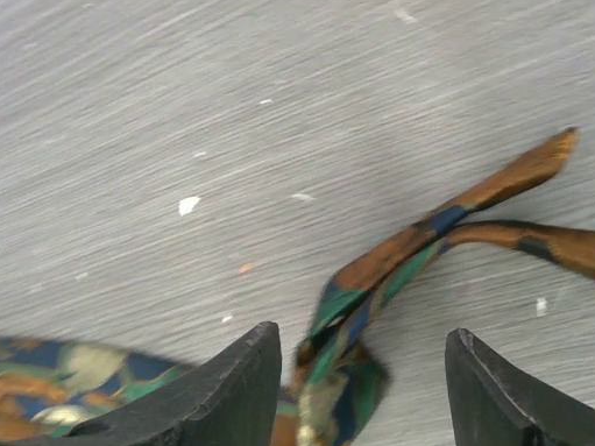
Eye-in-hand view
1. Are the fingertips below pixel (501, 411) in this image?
no
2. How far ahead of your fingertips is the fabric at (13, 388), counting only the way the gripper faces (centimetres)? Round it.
6 cm
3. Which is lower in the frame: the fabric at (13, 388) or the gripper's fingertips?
the fabric at (13, 388)
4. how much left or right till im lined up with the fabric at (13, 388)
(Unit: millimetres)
left by 217 mm
